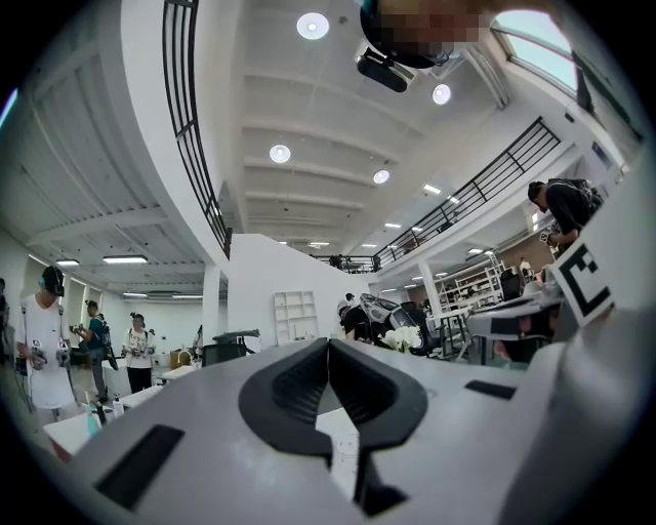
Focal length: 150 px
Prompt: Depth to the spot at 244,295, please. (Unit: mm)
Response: Along the camera's viewing axis, the spot at 244,295 is 3708 mm out.

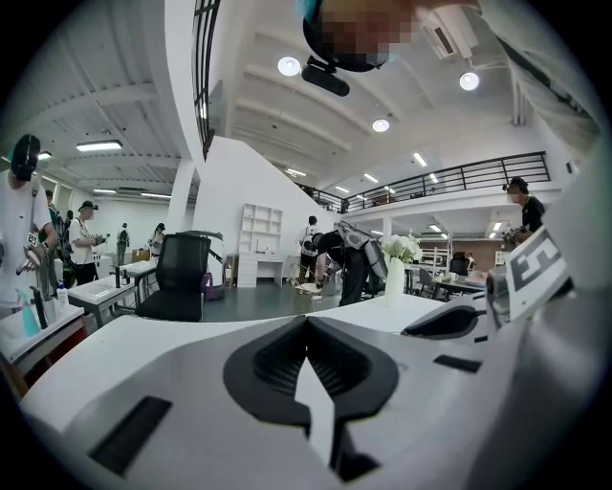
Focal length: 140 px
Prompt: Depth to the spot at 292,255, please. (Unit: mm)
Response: Along the camera's viewing axis, the spot at 292,255 is 4215 mm out.

